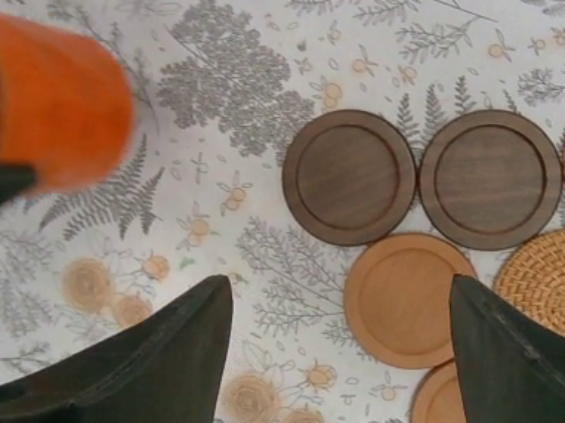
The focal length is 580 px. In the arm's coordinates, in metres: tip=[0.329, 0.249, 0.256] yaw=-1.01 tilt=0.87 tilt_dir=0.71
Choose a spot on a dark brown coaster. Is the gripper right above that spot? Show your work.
Dark brown coaster: at (490, 167)
Where the gripper would land: (406, 237)
Gap right in the picture ~ 0.053 m
Gap up in the picture ~ 0.045 m
Picture right, in the arm's axes = (cos(yaw), sin(yaw)) = (cos(-1.01), sin(-1.01)) = (0.532, -0.847)
Picture up, in the arm's axes = (-sin(yaw), cos(yaw)) = (0.847, 0.532)
Move = gap right * picture right + gap up * picture up = 0.053 * (0.532, -0.847) + 0.045 * (0.847, 0.532) = (0.066, -0.021) m
Target = tip + move = (0.329, 0.249) + (0.066, -0.021) = (0.395, 0.228) m
Length of the move = sqrt(0.066**2 + (-0.021)**2) = 0.069 m
Lined up (within 0.02 m)? 0.069 >= 0.02, so no
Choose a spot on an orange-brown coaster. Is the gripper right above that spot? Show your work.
Orange-brown coaster: at (398, 283)
Where the gripper would land: (406, 237)
Gap right in the picture ~ -0.005 m
Gap up in the picture ~ -0.030 m
Picture right, in the arm's axes = (cos(yaw), sin(yaw)) = (cos(-1.01), sin(-1.01)) = (0.532, -0.847)
Picture up, in the arm's axes = (-sin(yaw), cos(yaw)) = (0.847, 0.532)
Move = gap right * picture right + gap up * picture up = -0.005 * (0.532, -0.847) + (-0.030) * (0.847, 0.532) = (-0.028, -0.012) m
Target = tip + move = (0.329, 0.249) + (-0.028, -0.012) = (0.301, 0.237) m
Length of the move = sqrt((-0.028)**2 + (-0.012)**2) = 0.030 m
Lined up (within 0.02 m)? 0.030 >= 0.02, so no
